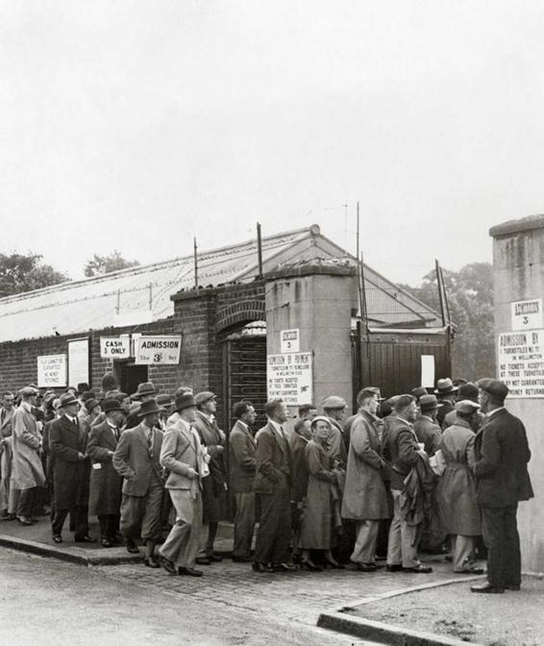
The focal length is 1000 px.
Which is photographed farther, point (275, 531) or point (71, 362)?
point (71, 362)

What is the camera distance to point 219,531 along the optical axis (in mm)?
13711

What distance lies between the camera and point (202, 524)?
10.9 metres

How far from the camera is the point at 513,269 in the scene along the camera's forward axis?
10.4 meters

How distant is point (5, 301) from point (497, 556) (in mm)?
27788

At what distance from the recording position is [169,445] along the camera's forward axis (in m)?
10.5

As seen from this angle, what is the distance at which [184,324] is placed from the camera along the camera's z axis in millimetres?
15539

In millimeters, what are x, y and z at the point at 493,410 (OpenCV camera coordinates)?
(2065, 820, 9305)

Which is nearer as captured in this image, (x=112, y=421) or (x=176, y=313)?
(x=112, y=421)

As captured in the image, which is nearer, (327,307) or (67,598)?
(67,598)

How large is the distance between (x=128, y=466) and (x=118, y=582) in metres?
1.82

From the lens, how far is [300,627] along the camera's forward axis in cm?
809

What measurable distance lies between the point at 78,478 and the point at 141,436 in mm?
1782

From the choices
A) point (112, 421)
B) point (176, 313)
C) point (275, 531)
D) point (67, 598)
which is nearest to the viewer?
point (67, 598)

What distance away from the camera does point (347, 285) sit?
13.3 meters

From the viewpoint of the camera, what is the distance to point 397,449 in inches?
413

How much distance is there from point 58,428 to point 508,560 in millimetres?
6409

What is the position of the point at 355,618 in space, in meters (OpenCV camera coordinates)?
(0.67, 2.37, 8.02)

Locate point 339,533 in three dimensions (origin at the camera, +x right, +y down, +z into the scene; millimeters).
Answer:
(743, 2303, 10945)

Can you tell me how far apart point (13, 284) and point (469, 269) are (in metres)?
31.7

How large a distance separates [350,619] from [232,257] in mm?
13828

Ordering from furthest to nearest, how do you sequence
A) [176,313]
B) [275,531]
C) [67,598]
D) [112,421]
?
[176,313] → [112,421] → [275,531] → [67,598]

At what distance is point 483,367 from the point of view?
53.3 metres
